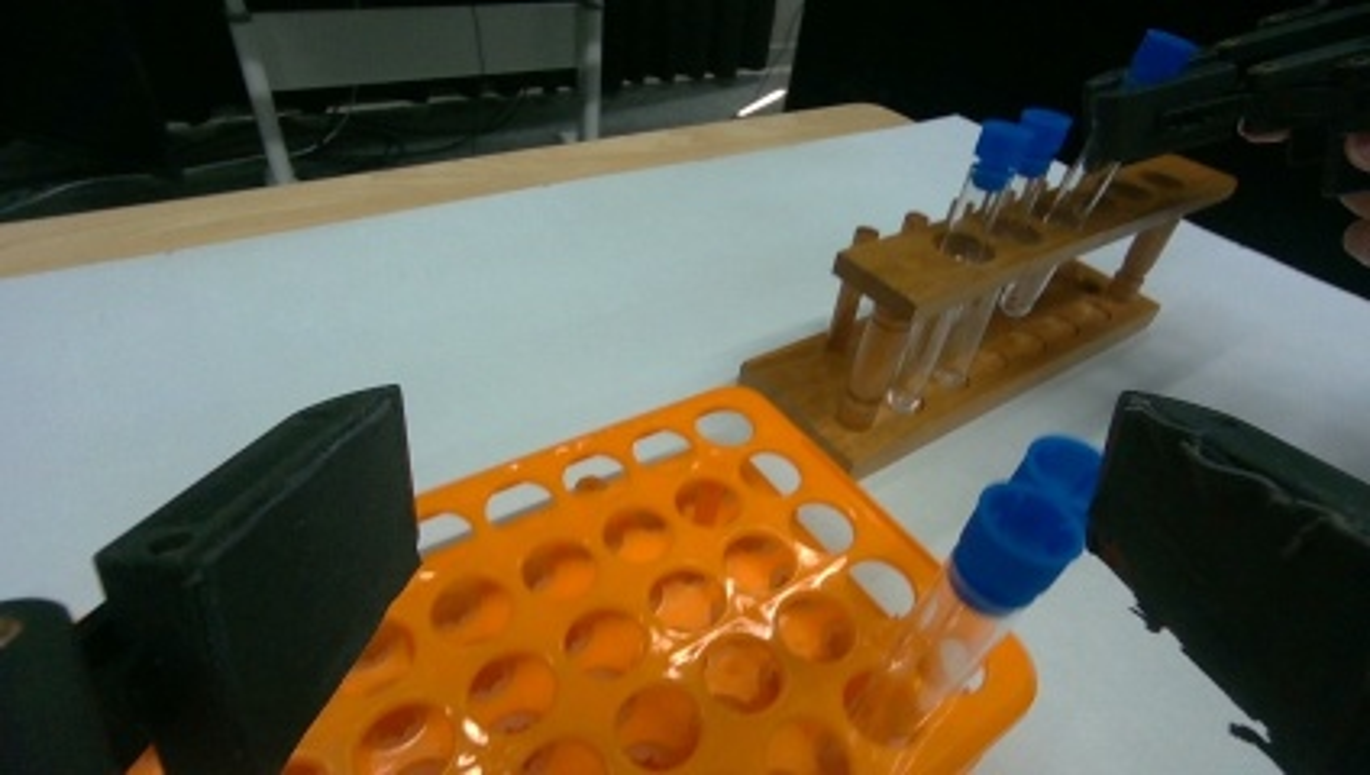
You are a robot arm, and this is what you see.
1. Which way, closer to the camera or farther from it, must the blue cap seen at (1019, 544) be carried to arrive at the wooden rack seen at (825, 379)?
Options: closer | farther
farther
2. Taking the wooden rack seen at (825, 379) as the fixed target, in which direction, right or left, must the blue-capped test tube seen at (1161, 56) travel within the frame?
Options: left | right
left
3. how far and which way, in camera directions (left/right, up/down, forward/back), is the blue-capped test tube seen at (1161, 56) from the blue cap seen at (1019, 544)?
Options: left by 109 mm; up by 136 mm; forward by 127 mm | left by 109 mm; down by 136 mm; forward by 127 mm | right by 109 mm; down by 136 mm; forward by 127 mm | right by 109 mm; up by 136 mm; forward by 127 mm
right by 109 mm; up by 136 mm; forward by 127 mm
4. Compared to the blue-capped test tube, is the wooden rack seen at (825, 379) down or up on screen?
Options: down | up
down
